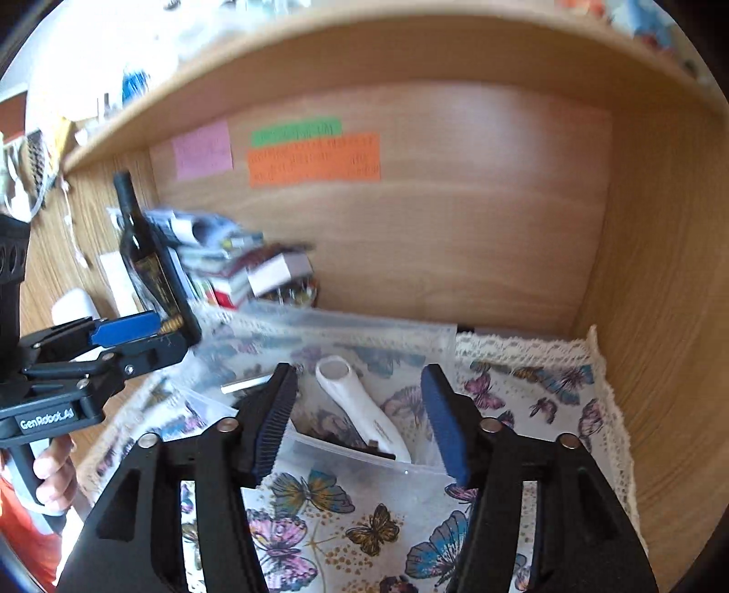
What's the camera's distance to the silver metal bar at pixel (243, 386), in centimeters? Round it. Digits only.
30
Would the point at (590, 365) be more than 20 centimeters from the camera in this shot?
Yes.
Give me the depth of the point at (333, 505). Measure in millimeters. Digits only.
195
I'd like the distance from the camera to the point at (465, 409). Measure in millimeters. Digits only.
85
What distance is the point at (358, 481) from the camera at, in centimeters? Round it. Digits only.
21
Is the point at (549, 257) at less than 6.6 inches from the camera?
No.
